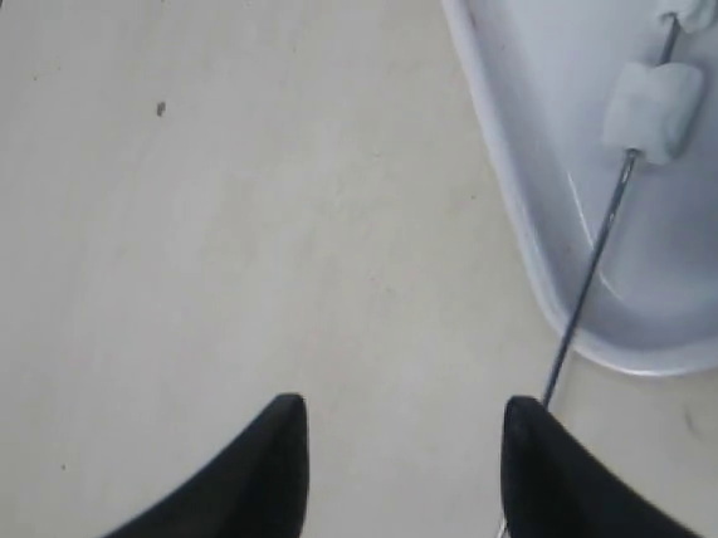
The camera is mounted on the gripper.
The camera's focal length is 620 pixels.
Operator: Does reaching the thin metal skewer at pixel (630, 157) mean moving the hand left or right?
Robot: Right
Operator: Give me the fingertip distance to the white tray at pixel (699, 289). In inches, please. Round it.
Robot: 4 in
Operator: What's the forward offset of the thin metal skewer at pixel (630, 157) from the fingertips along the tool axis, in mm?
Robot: 77 mm
